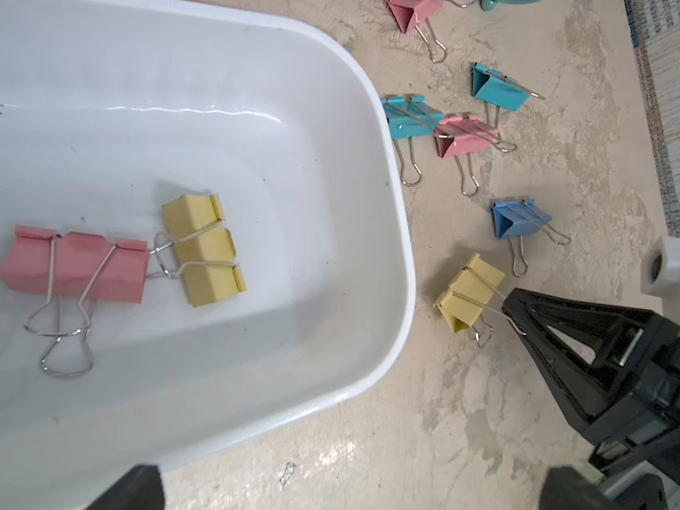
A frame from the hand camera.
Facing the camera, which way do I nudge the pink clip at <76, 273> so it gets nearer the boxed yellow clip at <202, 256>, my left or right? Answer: left
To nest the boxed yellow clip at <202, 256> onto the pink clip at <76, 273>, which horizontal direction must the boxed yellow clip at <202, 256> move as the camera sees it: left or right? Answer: left
